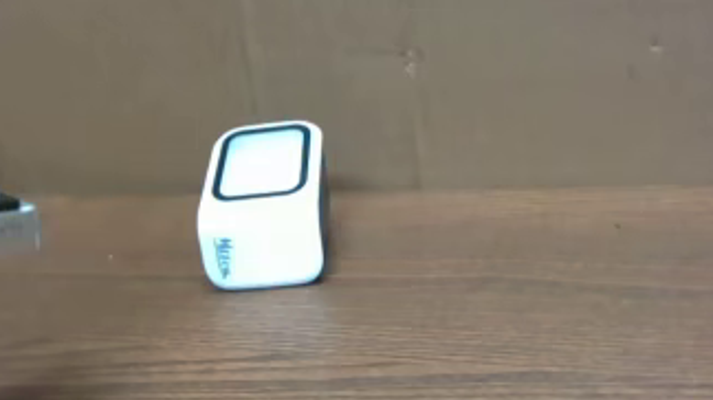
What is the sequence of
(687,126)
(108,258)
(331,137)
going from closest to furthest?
1. (687,126)
2. (108,258)
3. (331,137)

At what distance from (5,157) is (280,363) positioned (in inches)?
20.80

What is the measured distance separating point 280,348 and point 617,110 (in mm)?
334

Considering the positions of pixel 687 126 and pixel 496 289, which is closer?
pixel 496 289

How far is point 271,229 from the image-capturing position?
19.77 inches

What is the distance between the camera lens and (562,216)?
56.7cm

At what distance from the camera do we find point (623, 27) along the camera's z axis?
555 mm

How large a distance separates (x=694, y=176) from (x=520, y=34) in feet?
0.60

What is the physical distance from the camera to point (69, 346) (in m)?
0.48

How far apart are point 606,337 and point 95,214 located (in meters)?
0.51

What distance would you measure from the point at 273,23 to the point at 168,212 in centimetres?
20.8

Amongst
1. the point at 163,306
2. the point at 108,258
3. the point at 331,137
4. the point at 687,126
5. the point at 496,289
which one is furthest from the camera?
the point at 331,137

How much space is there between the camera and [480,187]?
2.099 ft

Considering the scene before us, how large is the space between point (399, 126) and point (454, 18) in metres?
0.11

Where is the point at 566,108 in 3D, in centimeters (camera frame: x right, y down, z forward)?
(17.2, -7.4, 59.3)

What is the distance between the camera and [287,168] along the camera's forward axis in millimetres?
537

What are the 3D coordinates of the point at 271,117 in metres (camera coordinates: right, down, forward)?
(-0.080, -0.077, 0.673)

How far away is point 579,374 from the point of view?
1.279 ft

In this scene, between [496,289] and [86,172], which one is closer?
[496,289]

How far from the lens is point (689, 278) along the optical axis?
463 millimetres

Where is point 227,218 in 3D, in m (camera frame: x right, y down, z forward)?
(-0.092, 0.014, 0.507)

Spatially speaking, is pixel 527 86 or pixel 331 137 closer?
pixel 527 86

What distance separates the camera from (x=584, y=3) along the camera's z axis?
556 mm
